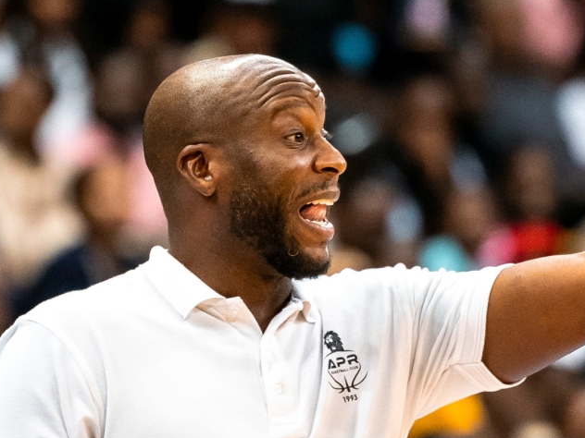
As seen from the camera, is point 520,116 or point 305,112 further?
point 520,116

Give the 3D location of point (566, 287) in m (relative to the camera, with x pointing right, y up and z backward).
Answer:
(0.50, -0.13, -5.40)

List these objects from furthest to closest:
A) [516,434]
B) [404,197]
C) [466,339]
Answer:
[404,197], [516,434], [466,339]

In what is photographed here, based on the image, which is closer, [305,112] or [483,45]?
[305,112]

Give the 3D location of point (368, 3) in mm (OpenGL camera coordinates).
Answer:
(451, 1277, -17479)

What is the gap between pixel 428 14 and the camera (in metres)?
17.9

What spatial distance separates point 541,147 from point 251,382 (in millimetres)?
11366

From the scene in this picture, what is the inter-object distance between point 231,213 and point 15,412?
0.78 meters

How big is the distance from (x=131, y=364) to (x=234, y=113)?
59cm

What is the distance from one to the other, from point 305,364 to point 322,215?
30cm

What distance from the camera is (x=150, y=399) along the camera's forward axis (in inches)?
206

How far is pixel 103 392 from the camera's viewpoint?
17.1 ft

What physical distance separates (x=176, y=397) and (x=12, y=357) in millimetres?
301

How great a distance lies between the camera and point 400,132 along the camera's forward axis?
51.6 feet

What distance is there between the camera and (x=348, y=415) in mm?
5575

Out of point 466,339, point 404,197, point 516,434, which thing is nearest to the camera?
point 466,339

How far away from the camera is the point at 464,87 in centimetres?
1660

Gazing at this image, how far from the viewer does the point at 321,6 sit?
1684 cm

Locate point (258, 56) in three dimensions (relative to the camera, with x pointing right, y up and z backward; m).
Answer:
(-0.07, 0.32, -5.78)

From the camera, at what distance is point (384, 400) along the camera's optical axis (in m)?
5.69

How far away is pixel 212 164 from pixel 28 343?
2.11 ft

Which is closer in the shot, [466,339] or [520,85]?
[466,339]

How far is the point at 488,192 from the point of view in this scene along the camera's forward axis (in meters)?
15.7
